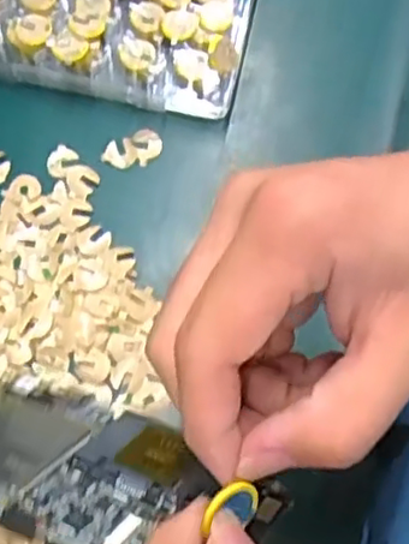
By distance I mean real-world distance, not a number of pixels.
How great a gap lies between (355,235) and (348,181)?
0.66 inches

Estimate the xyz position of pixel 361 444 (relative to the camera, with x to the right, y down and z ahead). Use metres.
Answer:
(0.044, 0.049, 0.209)

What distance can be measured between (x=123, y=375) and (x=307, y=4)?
260 mm

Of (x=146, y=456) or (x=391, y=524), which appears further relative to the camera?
(x=391, y=524)

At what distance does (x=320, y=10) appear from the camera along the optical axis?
18.26 inches

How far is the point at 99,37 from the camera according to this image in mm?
407

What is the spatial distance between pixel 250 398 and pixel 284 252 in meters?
0.065

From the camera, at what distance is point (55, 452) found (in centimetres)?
25.8

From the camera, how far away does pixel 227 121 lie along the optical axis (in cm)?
41.4

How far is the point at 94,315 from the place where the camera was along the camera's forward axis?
372 mm

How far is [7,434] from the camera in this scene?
26.8 cm

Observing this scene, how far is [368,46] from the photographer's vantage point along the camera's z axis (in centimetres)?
45.6

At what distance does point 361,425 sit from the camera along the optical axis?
0.684 feet

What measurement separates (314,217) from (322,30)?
0.295m

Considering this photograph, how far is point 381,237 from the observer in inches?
7.90

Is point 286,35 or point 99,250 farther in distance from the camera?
point 286,35

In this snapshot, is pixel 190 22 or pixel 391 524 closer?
pixel 391 524

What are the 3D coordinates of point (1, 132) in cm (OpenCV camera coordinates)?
(-11.1, -7.7, 40.8)

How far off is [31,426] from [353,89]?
281 millimetres

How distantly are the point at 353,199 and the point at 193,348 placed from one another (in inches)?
2.37

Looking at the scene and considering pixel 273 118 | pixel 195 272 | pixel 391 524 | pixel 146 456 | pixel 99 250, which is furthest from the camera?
pixel 273 118

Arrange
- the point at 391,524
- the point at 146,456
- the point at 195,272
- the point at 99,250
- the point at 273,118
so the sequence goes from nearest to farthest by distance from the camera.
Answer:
the point at 195,272, the point at 146,456, the point at 391,524, the point at 99,250, the point at 273,118

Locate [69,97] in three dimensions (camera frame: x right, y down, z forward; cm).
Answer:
(-7.6, -9.8, 41.5)
